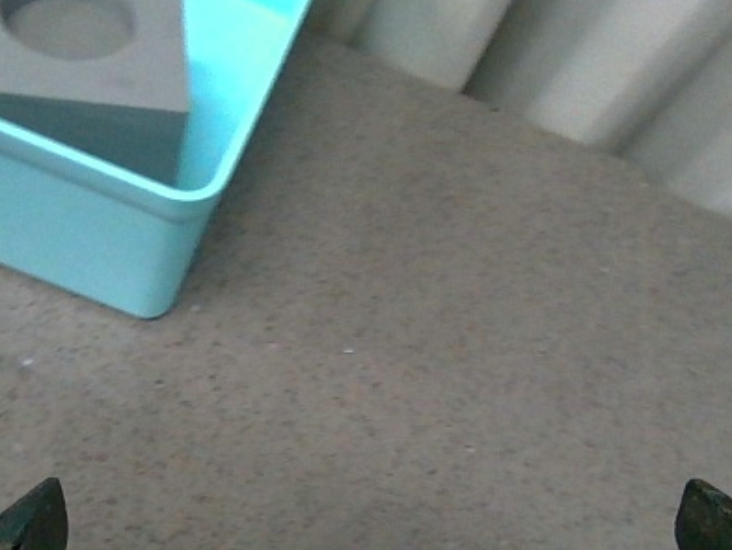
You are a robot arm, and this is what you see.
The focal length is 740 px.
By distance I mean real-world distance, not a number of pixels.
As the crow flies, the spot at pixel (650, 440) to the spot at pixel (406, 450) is 13.3 cm.
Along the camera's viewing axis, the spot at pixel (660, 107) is 51.2 cm out.
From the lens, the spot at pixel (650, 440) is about 37.4 cm away.
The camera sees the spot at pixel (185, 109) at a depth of 27.4 cm.
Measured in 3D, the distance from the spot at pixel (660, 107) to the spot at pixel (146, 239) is 38.3 cm.
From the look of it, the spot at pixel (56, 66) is 26.5 cm from the camera.
